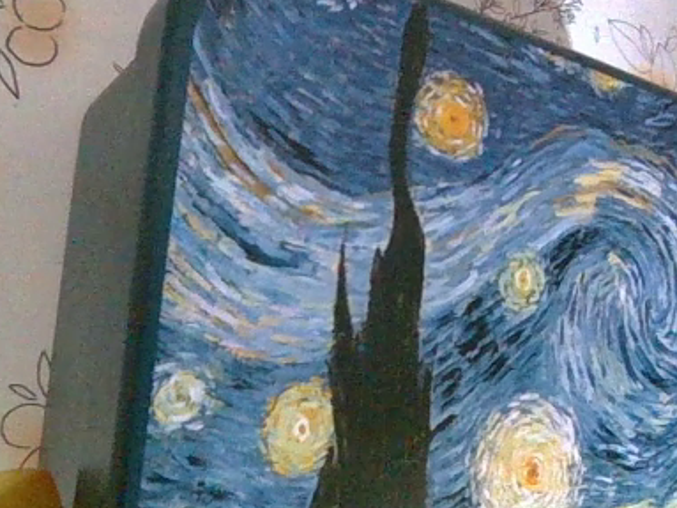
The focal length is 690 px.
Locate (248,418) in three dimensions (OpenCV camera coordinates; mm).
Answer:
(-10, 19, 82)

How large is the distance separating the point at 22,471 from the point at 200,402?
30 millimetres

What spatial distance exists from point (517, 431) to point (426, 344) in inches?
0.87

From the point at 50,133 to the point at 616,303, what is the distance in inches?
4.47

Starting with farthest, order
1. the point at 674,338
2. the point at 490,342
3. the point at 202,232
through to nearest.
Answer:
the point at 674,338, the point at 490,342, the point at 202,232

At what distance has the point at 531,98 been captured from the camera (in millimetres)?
105

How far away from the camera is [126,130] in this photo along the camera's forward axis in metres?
0.094

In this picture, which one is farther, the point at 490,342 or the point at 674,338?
the point at 674,338

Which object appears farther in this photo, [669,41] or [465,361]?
[669,41]

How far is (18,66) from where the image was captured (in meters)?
0.140

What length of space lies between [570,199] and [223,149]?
0.058 meters

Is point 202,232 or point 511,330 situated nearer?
point 202,232

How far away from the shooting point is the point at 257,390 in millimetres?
82

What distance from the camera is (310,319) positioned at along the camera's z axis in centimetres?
8.6

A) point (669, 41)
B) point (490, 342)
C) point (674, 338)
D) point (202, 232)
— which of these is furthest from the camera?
point (669, 41)

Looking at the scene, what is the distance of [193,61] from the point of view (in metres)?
0.079

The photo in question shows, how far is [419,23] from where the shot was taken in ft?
0.309

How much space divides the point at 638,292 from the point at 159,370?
8.2cm

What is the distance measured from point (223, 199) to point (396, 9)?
0.036 meters

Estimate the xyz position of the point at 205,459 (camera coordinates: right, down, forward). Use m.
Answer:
(-0.015, 0.023, 0.079)

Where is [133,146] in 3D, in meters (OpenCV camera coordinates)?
(-0.025, -0.013, 0.087)

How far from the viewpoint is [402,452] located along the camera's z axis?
9.2 cm

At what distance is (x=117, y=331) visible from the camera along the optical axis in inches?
3.22
